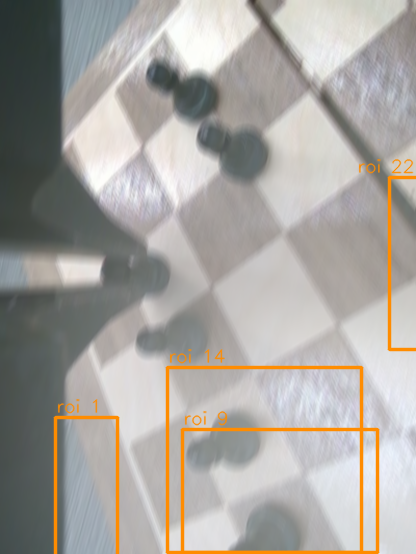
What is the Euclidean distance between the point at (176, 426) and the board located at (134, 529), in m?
0.043 m.
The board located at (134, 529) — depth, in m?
0.158 m.
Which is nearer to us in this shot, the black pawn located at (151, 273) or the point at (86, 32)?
The black pawn located at (151, 273).
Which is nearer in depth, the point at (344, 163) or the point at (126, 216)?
The point at (344, 163).
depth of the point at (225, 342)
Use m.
0.142 m.
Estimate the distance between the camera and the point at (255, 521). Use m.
0.125 m.
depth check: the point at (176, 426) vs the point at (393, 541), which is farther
The point at (176, 426).
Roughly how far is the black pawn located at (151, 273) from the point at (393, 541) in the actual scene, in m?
0.102 m.
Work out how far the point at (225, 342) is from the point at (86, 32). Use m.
0.183 m.
